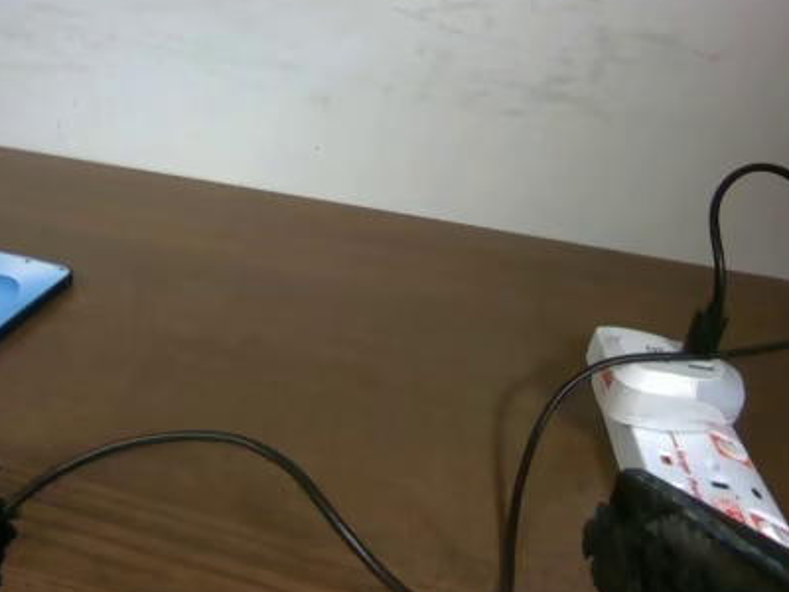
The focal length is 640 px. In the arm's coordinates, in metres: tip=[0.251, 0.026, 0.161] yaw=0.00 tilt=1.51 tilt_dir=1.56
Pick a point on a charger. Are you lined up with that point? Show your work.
Charger: at (292, 470)
Spot straight below the gripper: below the image
Gap right in the image: about 0.010 m
Gap up in the image: about 0.169 m
Image right, in the arm's axes = (cos(yaw), sin(yaw)) = (cos(0.00), sin(0.00)) = (1.000, 0.000)
Image up, in the arm's axes = (-sin(yaw), cos(yaw)) = (0.000, 1.000)
Move = gap right * image right + gap up * image up = 0.010 * (1.000, 0.000) + 0.169 * (0.000, 1.000) = (0.010, 0.169) m
New position = tip + move = (0.251, 0.026) + (0.010, 0.169) = (0.261, 0.195) m
Length of the move = sqrt(0.010^2 + 0.169^2) = 0.169 m
Lined up (within 0.02 m)? 0.169 >= 0.02, so no
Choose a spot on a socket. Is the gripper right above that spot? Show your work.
Socket: at (695, 444)
Spot straight below the gripper: below the image
Gap right in the image: about 0.221 m
Gap up in the image: about 0.184 m
Image right, in the arm's axes = (cos(yaw), sin(yaw)) = (cos(0.00), sin(0.00)) = (1.000, 0.000)
Image up, in the arm's axes = (-sin(yaw), cos(yaw)) = (0.000, 1.000)
Move = gap right * image right + gap up * image up = 0.221 * (1.000, 0.000) + 0.184 * (0.000, 1.000) = (0.221, 0.184) m
New position = tip + move = (0.251, 0.026) + (0.221, 0.184) = (0.472, 0.210) m
Length of the move = sqrt(0.221^2 + 0.184^2) = 0.288 m
Lined up (within 0.02 m)? 0.288 >= 0.02, so no
